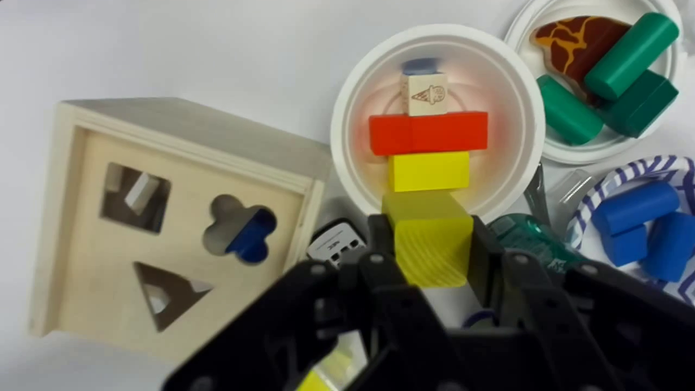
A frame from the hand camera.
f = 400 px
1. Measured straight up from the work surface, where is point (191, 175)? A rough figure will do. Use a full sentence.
Measured up from the work surface, point (191, 175) is at 13 cm.
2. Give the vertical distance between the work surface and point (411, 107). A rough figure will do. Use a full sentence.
Relative to the work surface, the height of point (411, 107) is 4 cm.
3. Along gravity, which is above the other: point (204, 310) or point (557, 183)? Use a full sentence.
Of point (204, 310) and point (557, 183), point (204, 310) is higher.
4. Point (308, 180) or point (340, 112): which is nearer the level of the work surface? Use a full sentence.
Of point (308, 180) and point (340, 112), point (340, 112) is lower.
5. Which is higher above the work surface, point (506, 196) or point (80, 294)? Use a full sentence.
Of point (506, 196) and point (80, 294), point (80, 294) is higher.
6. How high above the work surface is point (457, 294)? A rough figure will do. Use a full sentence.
Measured up from the work surface, point (457, 294) is at 0 cm.
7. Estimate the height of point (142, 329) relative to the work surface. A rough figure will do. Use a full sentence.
Point (142, 329) is 13 cm above the work surface.
